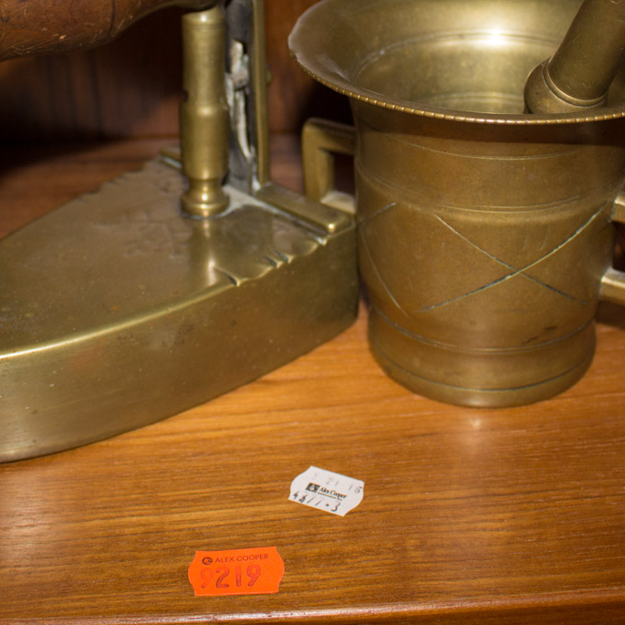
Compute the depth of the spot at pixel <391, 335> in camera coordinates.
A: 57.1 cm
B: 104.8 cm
A
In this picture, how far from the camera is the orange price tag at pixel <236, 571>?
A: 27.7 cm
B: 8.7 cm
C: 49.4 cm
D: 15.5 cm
C
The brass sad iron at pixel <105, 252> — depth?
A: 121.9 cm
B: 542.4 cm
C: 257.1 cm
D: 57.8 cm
D
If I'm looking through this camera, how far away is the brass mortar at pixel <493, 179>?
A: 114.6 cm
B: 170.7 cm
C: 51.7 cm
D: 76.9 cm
C
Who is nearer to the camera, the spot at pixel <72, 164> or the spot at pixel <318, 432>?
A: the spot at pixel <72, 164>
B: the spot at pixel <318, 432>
B
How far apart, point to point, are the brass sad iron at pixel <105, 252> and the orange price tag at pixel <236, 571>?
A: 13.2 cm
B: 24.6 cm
A
